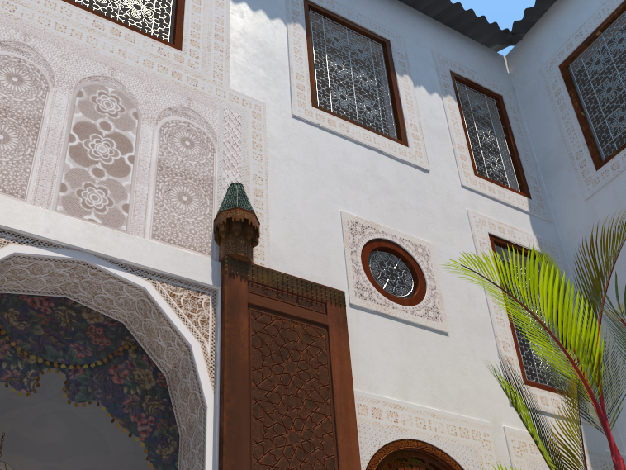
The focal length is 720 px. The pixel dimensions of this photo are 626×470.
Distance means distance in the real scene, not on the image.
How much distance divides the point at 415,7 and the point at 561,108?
1.29m

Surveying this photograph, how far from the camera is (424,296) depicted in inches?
140

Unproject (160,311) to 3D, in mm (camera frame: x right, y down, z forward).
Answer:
(-575, 287, 2695)

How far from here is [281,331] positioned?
2855 millimetres

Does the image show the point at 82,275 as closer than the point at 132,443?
Yes

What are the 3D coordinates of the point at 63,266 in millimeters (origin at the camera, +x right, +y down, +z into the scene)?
(-921, 113, 2639)

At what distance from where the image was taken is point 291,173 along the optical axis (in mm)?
3583

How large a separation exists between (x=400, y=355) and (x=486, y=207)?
4.74 feet

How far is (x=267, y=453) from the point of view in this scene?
248cm

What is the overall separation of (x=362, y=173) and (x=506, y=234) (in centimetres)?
99

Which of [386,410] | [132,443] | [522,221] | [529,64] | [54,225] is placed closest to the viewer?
[54,225]

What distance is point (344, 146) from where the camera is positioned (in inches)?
155

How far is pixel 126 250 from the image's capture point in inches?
108

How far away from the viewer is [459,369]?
11.1 feet

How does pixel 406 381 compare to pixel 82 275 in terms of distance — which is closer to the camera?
pixel 82 275

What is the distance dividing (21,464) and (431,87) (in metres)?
3.51

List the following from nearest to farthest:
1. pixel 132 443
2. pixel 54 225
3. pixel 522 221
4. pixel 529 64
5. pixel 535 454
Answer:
pixel 54 225 < pixel 535 454 < pixel 522 221 < pixel 132 443 < pixel 529 64

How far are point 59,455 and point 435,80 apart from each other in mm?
3433

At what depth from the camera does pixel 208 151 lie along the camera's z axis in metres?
3.35

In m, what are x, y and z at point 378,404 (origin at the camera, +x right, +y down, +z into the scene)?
(0.28, 0.70, 2.98)

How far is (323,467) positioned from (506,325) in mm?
1584

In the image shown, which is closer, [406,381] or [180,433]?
[180,433]

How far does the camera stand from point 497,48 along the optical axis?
227 inches
